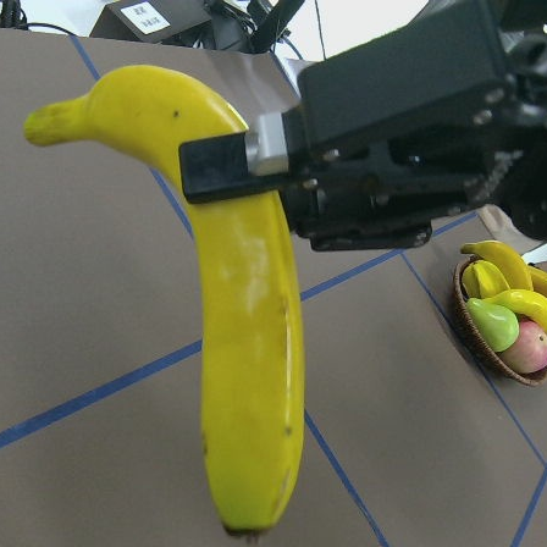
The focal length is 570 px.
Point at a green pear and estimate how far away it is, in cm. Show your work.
Position in the image: (496, 320)
Endpoints: (484, 300), (510, 346)
Span in pixels = sqrt((510 - 484)^2 + (346 - 300)^2) = 53 px
True span ≈ 8.1 cm
Depth = focal length * true span / span in pixels = 570 * 8.1 / 53 = 87.1 cm
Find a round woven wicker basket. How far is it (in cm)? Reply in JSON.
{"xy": [465, 326], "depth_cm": 88.1}
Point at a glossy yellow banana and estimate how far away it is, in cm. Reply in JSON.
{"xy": [523, 302], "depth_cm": 89.4}
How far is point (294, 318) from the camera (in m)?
0.261
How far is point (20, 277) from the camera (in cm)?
46.4
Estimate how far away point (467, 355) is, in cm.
89.3
